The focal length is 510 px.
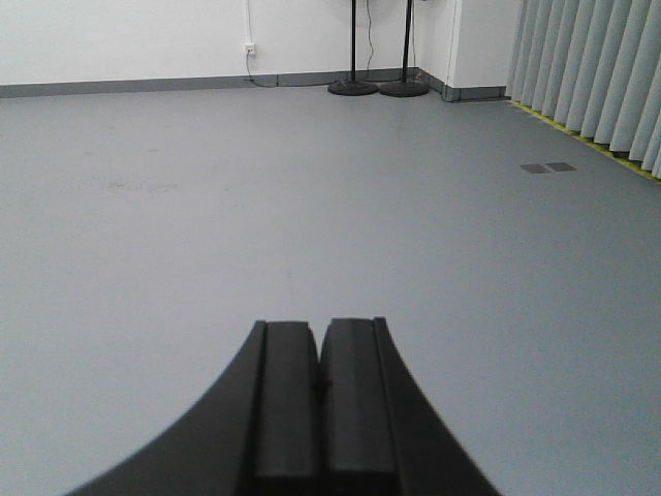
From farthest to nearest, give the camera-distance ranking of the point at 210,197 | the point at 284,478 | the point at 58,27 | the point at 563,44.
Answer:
1. the point at 58,27
2. the point at 563,44
3. the point at 210,197
4. the point at 284,478

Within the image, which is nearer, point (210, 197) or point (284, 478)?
point (284, 478)

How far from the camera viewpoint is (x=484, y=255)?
1826mm

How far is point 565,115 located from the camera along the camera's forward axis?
3046 millimetres

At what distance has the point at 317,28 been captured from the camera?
400.9 centimetres

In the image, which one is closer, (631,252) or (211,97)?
(631,252)

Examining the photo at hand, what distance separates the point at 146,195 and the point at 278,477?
236.0 cm

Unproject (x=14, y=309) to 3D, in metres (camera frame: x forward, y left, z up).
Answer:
(1.592, 0.948, -0.261)

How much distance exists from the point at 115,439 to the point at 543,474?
0.935 meters

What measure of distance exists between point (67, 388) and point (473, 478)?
4.676 feet

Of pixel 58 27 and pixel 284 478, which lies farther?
pixel 58 27

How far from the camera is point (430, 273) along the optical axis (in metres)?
1.729

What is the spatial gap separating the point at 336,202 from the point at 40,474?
147.0 centimetres

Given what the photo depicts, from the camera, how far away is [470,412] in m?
1.209

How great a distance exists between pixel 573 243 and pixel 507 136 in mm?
1220

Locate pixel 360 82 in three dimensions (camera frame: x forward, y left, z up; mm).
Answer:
(4116, -339, 1167)

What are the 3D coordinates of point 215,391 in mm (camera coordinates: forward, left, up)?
(117, 24, -38)

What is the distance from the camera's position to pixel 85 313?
1563 mm

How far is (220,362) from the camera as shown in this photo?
1.349m

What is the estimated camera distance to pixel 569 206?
7.087 feet

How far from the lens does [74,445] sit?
114.4 cm

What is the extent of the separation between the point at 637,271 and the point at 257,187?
1.548 meters

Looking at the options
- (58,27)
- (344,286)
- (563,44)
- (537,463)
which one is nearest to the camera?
(537,463)
